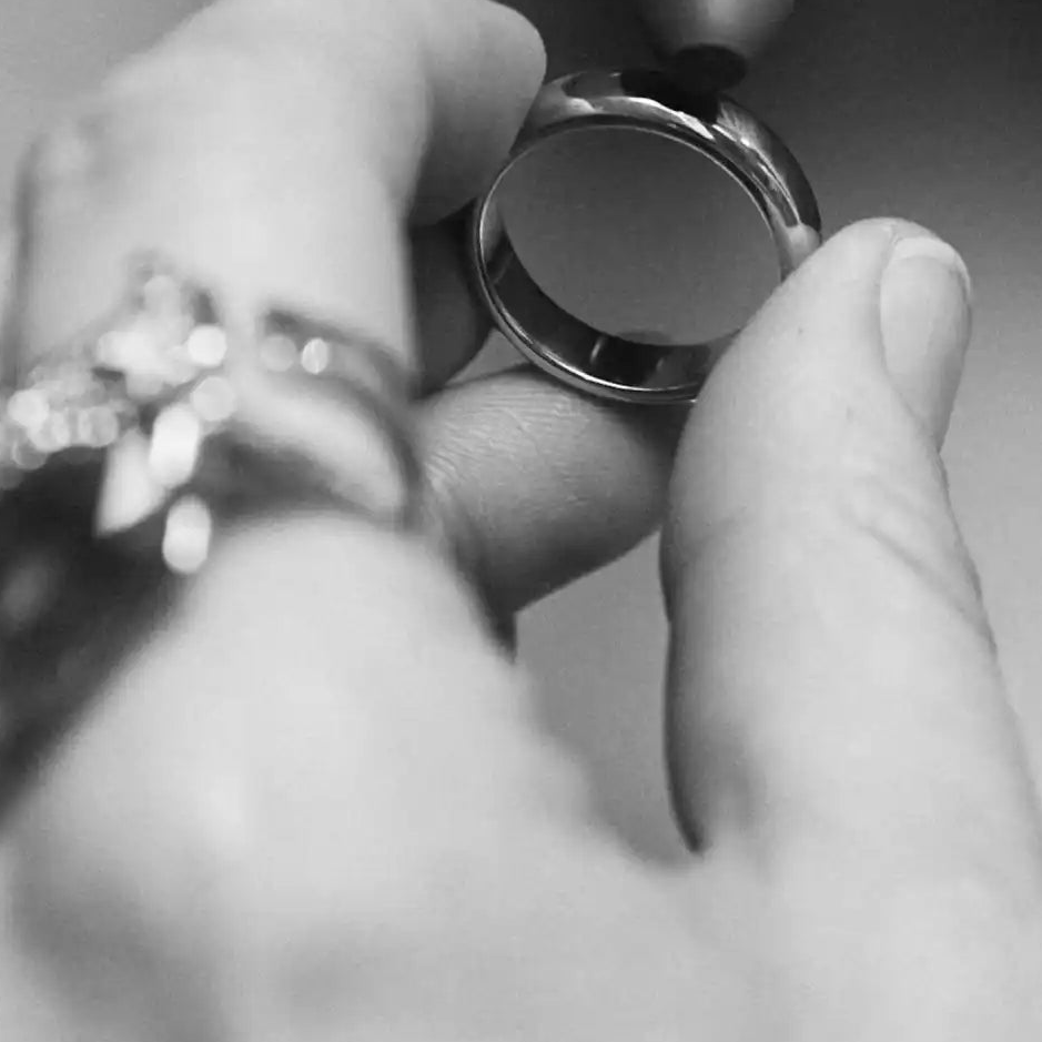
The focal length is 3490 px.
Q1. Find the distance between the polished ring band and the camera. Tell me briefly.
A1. 210 millimeters, roughly.

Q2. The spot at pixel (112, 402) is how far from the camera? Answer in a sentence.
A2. It's 163 millimeters away.

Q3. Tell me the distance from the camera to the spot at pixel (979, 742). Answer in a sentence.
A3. Its depth is about 170 millimeters.

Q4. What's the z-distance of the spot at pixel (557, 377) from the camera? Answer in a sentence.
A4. It's about 216 millimeters away.

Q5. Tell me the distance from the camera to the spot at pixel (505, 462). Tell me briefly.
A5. 211 millimeters, roughly.

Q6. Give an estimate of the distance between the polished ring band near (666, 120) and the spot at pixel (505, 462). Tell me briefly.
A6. Around 23 millimeters, point to point.

